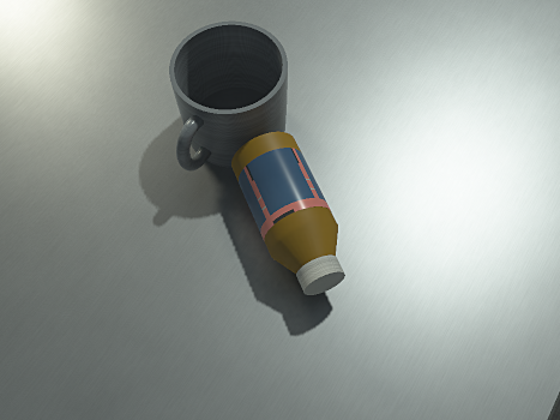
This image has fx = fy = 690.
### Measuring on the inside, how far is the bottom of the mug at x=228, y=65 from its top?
7.1 cm

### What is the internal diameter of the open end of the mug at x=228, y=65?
7.8 cm

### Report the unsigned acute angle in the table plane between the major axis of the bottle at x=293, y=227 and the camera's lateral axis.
68 deg

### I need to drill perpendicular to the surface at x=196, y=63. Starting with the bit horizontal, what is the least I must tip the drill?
2 deg

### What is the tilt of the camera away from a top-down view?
28 deg

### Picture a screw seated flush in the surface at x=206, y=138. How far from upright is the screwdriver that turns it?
88 deg

